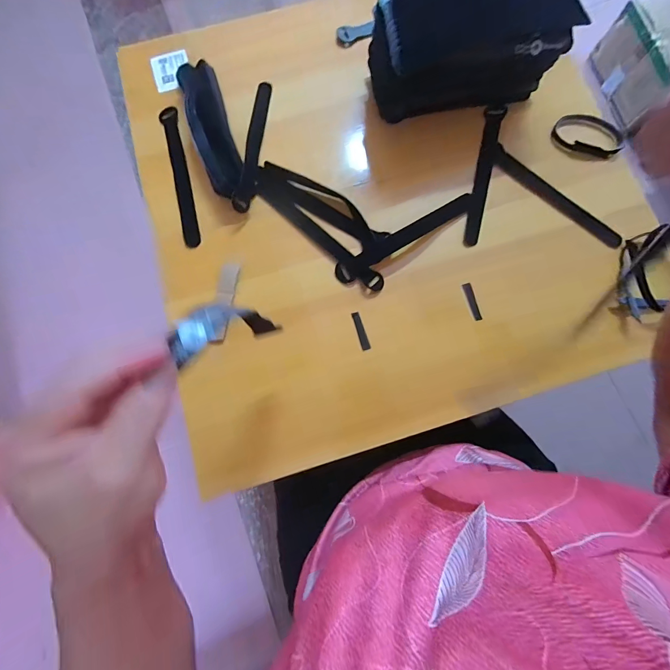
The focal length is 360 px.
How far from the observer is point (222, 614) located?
0.845 meters

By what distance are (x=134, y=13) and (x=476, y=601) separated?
5.231ft

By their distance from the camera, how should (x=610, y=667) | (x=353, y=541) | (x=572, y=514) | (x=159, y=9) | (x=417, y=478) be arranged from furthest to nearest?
(x=159, y=9)
(x=417, y=478)
(x=353, y=541)
(x=572, y=514)
(x=610, y=667)

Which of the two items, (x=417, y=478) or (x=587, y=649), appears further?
(x=417, y=478)

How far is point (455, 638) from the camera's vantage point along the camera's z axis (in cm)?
21.1

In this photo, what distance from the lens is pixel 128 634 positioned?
0.706ft

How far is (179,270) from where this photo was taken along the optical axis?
0.411m

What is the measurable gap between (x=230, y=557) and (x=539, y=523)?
0.839m

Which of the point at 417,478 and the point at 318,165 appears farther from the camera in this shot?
the point at 318,165

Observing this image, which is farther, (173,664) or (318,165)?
(318,165)

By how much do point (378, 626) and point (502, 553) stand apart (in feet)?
0.288

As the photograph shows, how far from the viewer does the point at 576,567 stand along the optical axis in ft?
0.682

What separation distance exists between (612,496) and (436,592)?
13.1 cm

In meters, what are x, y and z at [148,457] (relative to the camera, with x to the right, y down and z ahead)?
(-0.090, 0.057, 0.181)

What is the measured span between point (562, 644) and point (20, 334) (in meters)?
1.228

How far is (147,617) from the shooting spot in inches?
8.89

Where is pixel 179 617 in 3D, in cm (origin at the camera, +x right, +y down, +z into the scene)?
(-10.5, 18.8, 26.5)

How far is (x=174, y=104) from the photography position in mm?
437

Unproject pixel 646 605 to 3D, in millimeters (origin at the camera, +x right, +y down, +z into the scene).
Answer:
(152, 129, 185)

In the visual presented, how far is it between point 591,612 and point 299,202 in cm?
41.8

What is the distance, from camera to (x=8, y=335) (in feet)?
3.120

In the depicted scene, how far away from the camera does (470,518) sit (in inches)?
10.06

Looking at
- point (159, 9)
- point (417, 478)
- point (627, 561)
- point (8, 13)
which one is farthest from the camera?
point (8, 13)
